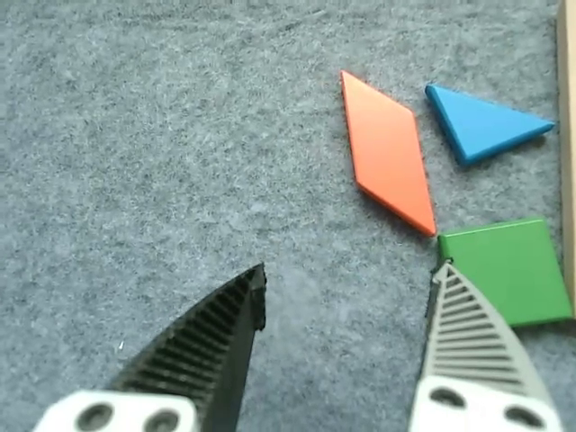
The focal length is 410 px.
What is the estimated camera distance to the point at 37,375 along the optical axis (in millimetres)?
171

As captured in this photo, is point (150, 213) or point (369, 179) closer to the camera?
point (369, 179)

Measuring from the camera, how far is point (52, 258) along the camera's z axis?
0.181m

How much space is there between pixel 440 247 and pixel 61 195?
0.541 ft

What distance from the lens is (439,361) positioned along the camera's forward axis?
85mm

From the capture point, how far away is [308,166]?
16.7 cm

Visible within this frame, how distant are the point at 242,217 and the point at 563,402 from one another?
131mm

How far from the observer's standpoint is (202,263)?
6.57 inches

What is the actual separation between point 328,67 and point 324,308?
101mm

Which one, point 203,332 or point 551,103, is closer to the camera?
point 203,332

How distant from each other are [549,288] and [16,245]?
216mm

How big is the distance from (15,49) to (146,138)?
0.096 metres

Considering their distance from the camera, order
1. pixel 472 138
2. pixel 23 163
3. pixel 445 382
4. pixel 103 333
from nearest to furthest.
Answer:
1. pixel 445 382
2. pixel 472 138
3. pixel 103 333
4. pixel 23 163

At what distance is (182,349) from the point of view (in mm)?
92

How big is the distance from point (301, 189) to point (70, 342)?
0.116m

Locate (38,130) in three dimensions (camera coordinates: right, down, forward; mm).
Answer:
(-121, -41, 197)

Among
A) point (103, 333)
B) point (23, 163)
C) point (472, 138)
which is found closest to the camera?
point (472, 138)

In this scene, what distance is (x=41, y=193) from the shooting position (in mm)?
189

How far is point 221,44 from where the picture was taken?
0.187 metres

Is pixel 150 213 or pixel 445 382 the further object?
pixel 150 213

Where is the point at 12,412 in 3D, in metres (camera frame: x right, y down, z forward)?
(-0.116, 0.083, 0.170)

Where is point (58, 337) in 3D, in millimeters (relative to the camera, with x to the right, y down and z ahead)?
(-97, 51, 173)

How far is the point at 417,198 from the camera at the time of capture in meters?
0.147
